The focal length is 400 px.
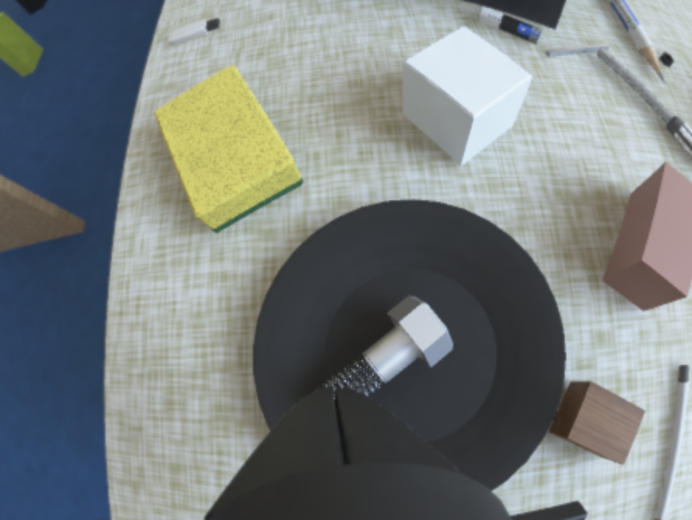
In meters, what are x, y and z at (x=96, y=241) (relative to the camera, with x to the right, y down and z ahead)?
(-0.812, -0.083, 1.155)

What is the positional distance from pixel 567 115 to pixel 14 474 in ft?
5.70

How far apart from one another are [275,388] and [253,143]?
0.14 m

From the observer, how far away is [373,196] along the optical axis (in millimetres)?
251

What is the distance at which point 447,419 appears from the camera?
0.20 m

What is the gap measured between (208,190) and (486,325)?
179 mm

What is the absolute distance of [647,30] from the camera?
0.915ft

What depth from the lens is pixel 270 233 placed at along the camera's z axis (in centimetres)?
25.1

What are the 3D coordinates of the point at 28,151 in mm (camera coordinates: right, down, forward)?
(-1361, -535, 1351)

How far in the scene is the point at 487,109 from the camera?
7.98 inches

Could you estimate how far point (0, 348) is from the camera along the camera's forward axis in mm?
1095

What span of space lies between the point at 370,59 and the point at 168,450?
0.31 meters

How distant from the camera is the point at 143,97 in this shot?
30.4 cm

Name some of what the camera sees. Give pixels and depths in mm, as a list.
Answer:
- cube [463, 93]: 205 mm
- pen [674, 446]: 179 mm
- bolt [399, 346]: 192 mm
- battery [509, 25]: 272 mm
- sponge [225, 149]: 238 mm
- block [598, 421]: 174 mm

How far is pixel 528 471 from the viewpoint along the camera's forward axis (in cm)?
19.4
